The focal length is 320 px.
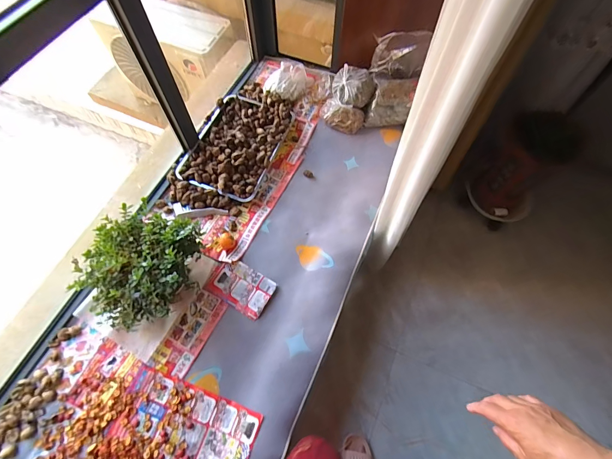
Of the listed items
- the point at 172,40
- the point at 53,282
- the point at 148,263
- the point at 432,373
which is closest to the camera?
the point at 148,263

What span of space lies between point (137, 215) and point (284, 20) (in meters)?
1.62

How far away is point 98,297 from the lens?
94.9 cm

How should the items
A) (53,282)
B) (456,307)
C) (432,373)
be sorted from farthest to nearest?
(456,307) > (432,373) > (53,282)

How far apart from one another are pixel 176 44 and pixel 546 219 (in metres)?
2.35

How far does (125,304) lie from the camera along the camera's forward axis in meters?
0.94

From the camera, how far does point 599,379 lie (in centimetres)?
129.4

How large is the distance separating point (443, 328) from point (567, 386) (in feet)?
1.70

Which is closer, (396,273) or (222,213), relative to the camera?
(222,213)

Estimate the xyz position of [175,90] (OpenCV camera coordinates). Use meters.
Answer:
(-0.474, -0.506, 1.161)

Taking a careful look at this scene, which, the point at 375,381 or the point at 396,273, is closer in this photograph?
the point at 375,381

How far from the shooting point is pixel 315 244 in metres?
1.19

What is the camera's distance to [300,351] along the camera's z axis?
3.348 ft

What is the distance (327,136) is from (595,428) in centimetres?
157.3

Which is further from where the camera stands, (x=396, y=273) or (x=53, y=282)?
(x=396, y=273)

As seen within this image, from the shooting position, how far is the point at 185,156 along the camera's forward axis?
134.9 centimetres

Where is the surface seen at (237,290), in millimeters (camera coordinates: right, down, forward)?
(-239, 213, 1114)

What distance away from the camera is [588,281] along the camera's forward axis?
59.48 inches

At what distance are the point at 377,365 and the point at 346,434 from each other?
275mm

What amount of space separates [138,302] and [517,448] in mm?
929

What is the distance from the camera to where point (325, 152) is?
143.5 cm

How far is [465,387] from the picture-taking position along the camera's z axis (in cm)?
125.2

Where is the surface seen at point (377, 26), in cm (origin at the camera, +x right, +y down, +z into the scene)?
(31.0, -87.7, 137.8)
